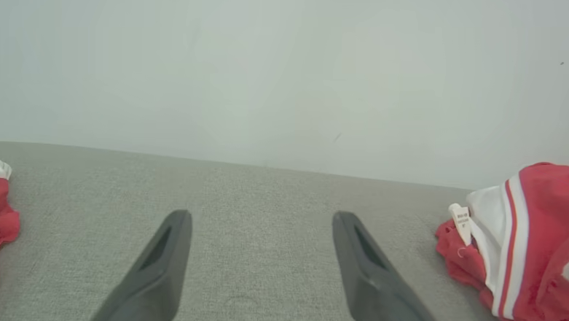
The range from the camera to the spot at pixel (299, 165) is 0.682 m.
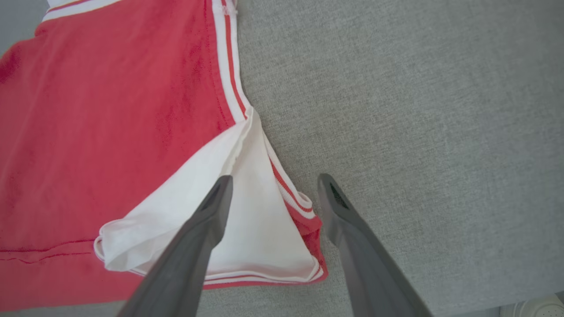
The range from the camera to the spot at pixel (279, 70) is 0.143 m.
